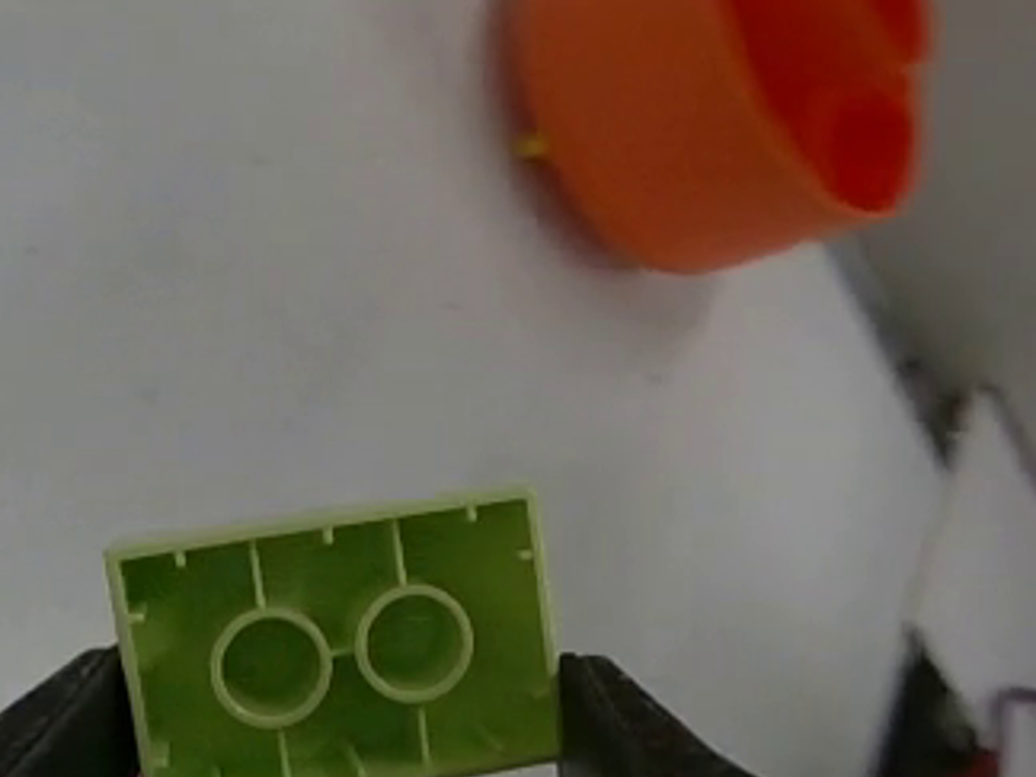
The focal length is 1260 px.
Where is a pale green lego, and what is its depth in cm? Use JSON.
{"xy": [314, 660], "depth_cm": 13.8}
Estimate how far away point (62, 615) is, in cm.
30.0
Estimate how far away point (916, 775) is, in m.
0.585
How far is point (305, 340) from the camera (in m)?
0.368
